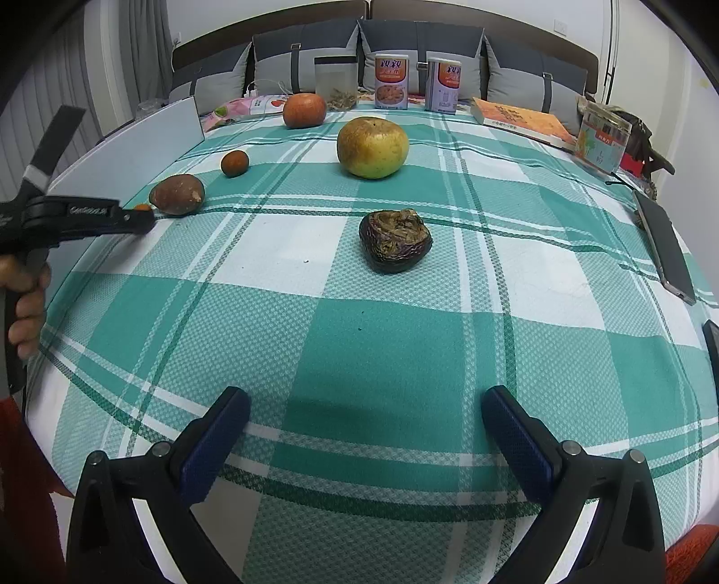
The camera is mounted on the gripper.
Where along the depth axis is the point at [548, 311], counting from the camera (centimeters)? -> ~13.5 cm.
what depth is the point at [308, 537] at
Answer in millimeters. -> ~75 mm.
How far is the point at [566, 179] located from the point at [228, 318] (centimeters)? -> ~39.6 cm.
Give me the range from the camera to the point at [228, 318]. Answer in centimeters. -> ~13.7 cm.
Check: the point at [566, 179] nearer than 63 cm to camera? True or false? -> True.
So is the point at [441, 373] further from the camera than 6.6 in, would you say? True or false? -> False.
